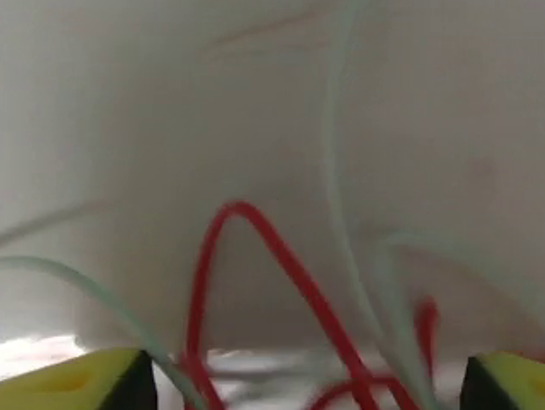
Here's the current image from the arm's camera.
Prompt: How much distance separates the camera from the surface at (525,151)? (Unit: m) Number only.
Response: 0.102

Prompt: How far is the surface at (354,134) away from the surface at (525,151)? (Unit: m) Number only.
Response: 0.027

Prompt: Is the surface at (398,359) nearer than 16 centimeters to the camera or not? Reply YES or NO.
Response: YES

